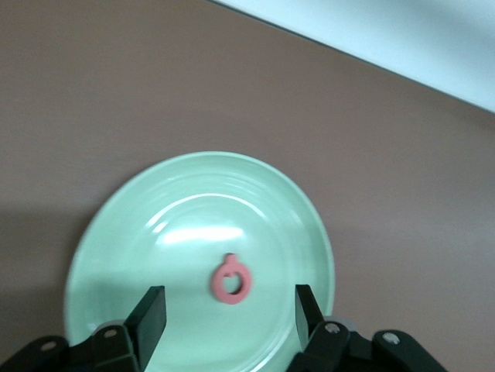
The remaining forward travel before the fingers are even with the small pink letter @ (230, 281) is 2.6 in.
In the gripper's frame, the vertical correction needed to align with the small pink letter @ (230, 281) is 0.8 in down.
